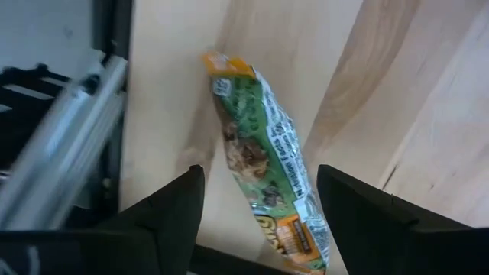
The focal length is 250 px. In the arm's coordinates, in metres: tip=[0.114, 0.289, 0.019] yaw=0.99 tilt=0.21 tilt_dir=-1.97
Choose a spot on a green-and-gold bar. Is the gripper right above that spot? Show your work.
Green-and-gold bar: pixel (267, 172)
Where the gripper would land: (268, 171)
Gap right in the picture ≈ 0.000 m
Gap up in the picture ≈ -0.001 m
Picture right, in the arm's axes = (cos(yaw), sin(yaw)) = (cos(0.99), sin(0.99)) = (0.549, 0.836)
Picture up, in the arm's axes = (-sin(yaw), cos(yaw)) = (-0.836, 0.549)
Move = gap right × picture right + gap up × picture up = 0.000 × (0.549, 0.836) + (-0.001) × (-0.836, 0.549) = (0.001, -0.001) m
New position = tip + move = (0.114, 0.289) + (0.001, -0.001) = (0.115, 0.288) m
Distance to move = √(0.001² + (-0.001)²) = 0.001 m
Lined up (within 0.02 m)? 0.001 < 0.02, so yes
